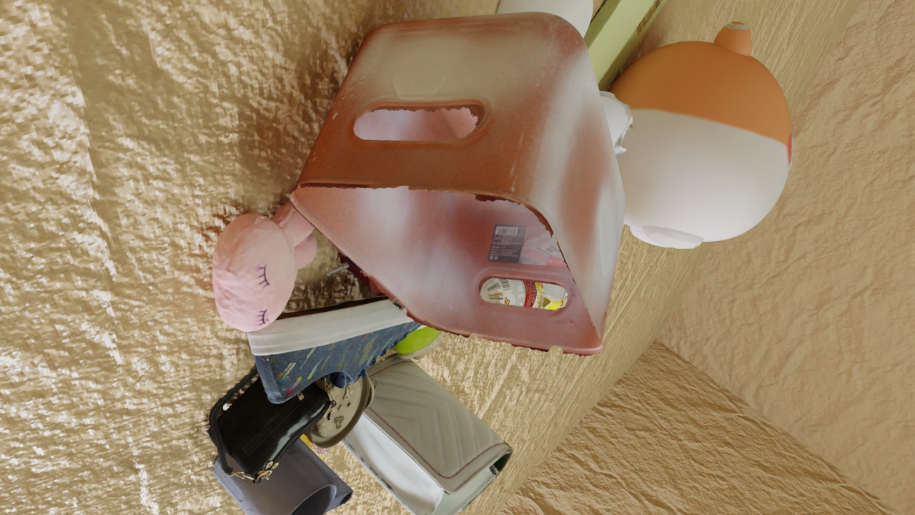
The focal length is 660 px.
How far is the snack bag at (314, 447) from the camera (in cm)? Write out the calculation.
Opposite edges: (299, 437), (330, 453)
True size across the line of sight ≈ 4.4 cm
Apparent size = √((330 − 299)² + (453 − 437)²) = 35 px
Distance from the camera = focal length × true size ÷ apparent size = 660 × 4.4 ÷ 35 = 83.0 cm
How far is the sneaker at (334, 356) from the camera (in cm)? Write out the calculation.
Opposite edges: (256, 368), (420, 324)
True size across the line of sight ≈ 16.5 cm
Apparent size = √((420 − 256)² + (368 − 324)²) = 170 px
Distance from the camera = focal length × true size ÷ apparent size = 660 × 16.5 ÷ 170 = 64.1 cm
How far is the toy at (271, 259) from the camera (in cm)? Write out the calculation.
Opposite edges: (253, 213), (253, 331)
True size across the line of sight ≈ 9.2 cm
Apparent size = 331 − 213 = 118 px
Distance from the camera = focal length × true size ÷ apparent size = 660 × 9.2 ÷ 118 = 51.5 cm
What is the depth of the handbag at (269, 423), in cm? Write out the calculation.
Opposite edges: (309, 385), (229, 475)
True size across the line of sight ≈ 11.5 cm
Apparent size = √((309 − 229)² + (475 − 385)²) = 120 px
Distance from the camera = focal length × true size ÷ apparent size = 660 × 11.5 ÷ 120 = 63.2 cm
